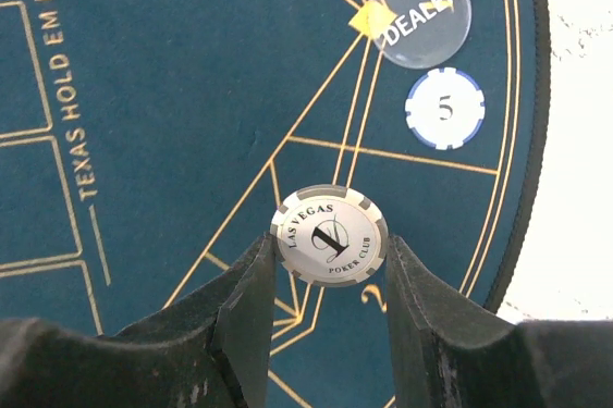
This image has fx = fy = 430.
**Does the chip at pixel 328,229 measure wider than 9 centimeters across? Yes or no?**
No.

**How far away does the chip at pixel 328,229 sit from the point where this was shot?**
Estimated at 5.6 inches.

